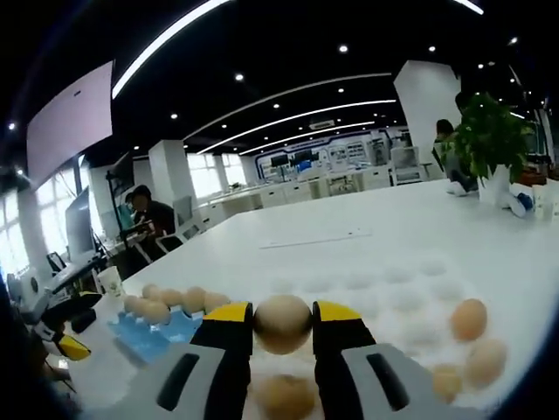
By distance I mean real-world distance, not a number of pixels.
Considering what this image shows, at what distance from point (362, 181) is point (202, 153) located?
16.224 feet

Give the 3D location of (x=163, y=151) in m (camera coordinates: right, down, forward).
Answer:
(-2.805, -1.544, 3.501)

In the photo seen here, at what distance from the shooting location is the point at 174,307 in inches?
8.41

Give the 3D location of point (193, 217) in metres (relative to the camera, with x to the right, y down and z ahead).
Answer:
(-1.128, 0.003, 2.146)

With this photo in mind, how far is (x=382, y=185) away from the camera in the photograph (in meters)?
2.343

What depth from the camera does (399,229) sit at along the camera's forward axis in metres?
0.380

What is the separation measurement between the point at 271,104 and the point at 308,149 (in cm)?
198.4

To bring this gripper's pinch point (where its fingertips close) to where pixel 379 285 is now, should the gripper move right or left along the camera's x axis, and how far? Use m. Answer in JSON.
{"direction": "right", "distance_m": 0.107}

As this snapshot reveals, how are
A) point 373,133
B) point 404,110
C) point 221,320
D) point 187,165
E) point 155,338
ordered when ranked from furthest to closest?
point 373,133
point 187,165
point 404,110
point 155,338
point 221,320

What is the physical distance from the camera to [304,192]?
106.43 inches

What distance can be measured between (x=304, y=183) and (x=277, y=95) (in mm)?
2363

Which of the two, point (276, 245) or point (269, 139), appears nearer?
point (276, 245)

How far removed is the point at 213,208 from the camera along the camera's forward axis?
3219 mm

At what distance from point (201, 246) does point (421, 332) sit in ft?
2.287

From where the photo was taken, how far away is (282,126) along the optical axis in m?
5.196

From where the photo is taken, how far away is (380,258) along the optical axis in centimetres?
29.7

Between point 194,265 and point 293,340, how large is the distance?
0.476 m

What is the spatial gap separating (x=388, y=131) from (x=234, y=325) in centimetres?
658.8

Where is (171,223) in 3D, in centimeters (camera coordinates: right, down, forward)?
(-122.0, 7.0, 176.8)

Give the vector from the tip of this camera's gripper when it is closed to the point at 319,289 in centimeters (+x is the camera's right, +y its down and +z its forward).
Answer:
(3.6, 3.7, 9.4)

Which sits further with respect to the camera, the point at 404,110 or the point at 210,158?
the point at 210,158

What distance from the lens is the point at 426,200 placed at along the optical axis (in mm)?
512

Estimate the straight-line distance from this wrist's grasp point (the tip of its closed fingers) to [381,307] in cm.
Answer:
10.3

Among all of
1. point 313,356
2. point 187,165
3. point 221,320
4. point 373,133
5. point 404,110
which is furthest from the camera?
point 373,133

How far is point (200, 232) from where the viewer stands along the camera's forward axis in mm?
2201

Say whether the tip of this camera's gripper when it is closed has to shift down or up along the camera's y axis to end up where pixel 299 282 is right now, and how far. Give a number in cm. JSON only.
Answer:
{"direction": "down", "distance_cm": 3.6}

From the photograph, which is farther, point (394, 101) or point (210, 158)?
point (210, 158)
